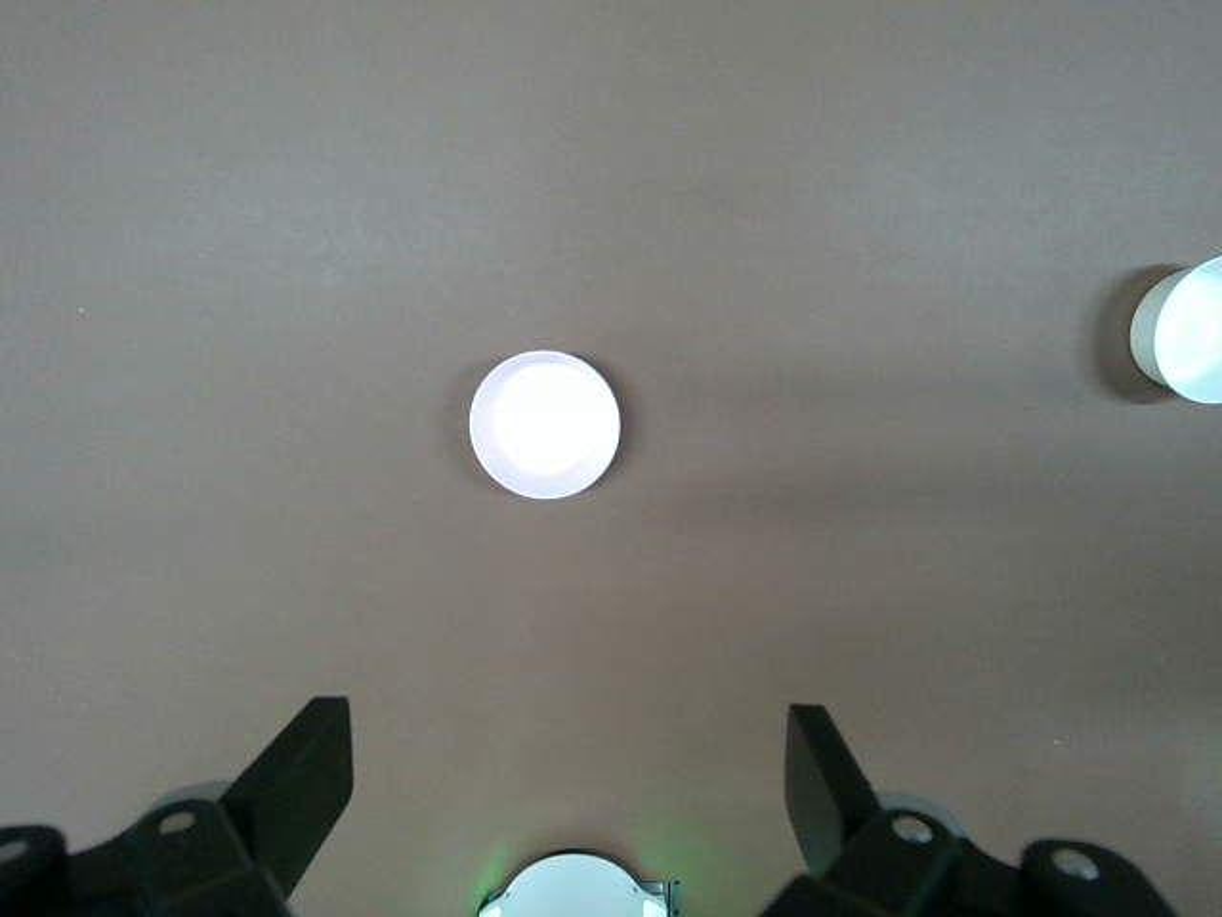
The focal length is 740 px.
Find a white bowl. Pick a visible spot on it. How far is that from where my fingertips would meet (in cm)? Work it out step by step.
Where the fingertips would meet: pixel (570, 746), depth ≈ 16.4 cm
White bowl: pixel (1177, 323), depth ≈ 61.2 cm
Ahead = object depth - fingertip depth = 61.2 - 16.4 = 44.8 cm
Right of the fingertips ≈ 47.8 cm
Down from the fingertips ≈ -18.2 cm
Total distance = sqrt(ahead^2 + right^2 + down^2) = sqrt(44.8^2 + 47.8^2 + (-18.2)^2) = 68.0 cm
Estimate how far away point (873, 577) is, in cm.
67.0
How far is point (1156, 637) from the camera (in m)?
0.694
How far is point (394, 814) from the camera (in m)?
0.701
